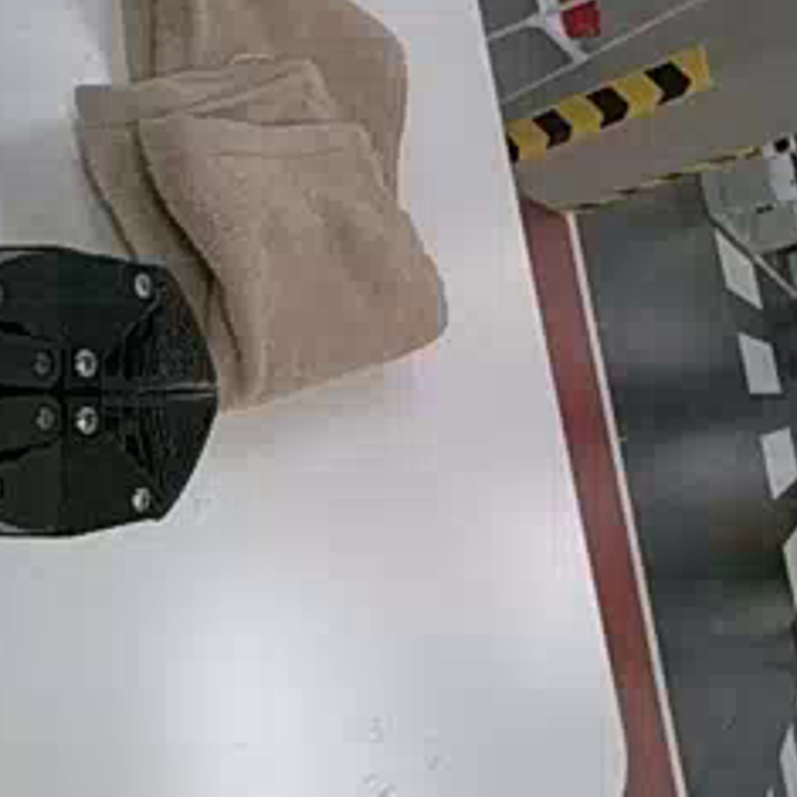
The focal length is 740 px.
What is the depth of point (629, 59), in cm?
225.3
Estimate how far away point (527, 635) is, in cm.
53.5
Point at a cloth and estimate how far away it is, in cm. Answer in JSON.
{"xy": [239, 178], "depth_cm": 31.0}
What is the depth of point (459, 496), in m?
0.496
